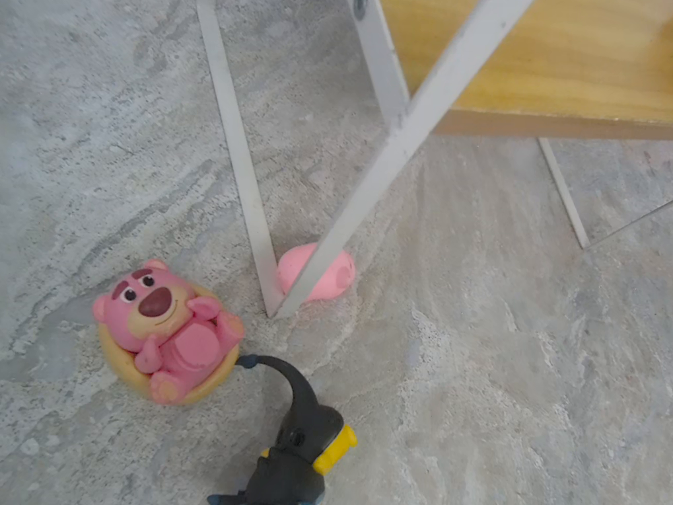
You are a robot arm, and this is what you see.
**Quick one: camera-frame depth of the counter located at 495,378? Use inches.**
Looks like 11.3 in.

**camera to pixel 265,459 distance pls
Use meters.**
0.195 m from the camera.

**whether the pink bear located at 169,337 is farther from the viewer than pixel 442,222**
No.

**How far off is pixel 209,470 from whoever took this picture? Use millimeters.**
Its depth is about 213 mm.

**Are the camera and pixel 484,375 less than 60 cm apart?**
Yes.

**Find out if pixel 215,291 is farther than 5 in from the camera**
Yes.

